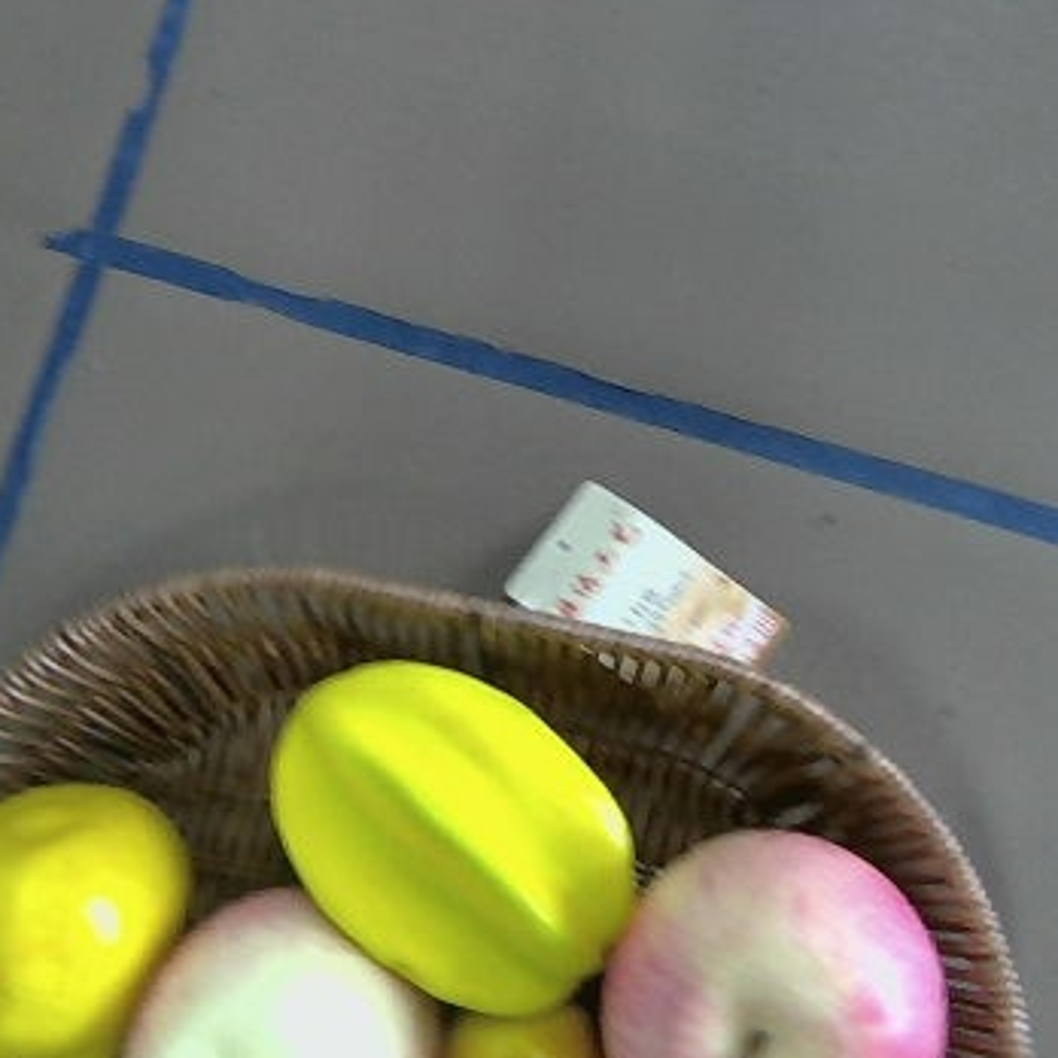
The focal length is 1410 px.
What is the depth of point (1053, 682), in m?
0.398
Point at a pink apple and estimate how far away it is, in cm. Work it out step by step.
Location: (776, 992)
Opposite edges: (603, 1003), (947, 1003)
Span in the image = 947 - 603 = 344 px
Physical span ≈ 8.0 cm
Distance from the camera = focal length * physical span / span in the image = 1410 * 8.0 / 344 = 32.8 cm
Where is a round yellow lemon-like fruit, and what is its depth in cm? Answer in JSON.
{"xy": [41, 910], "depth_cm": 34.2}
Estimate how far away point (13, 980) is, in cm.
33.7
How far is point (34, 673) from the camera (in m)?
0.390
